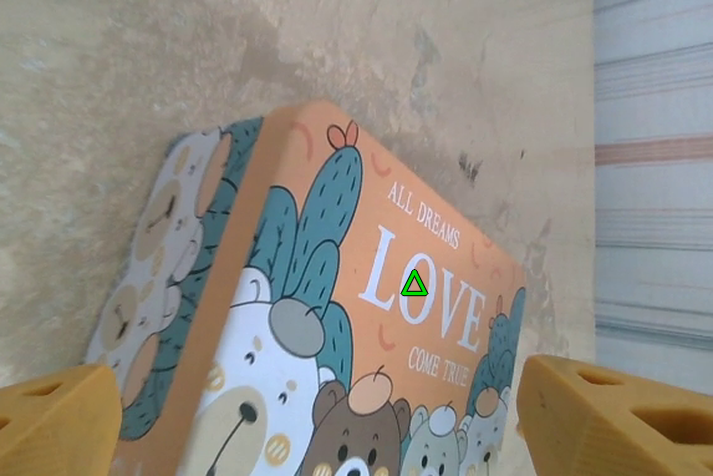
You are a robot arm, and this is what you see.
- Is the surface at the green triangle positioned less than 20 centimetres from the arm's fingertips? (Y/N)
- Y.
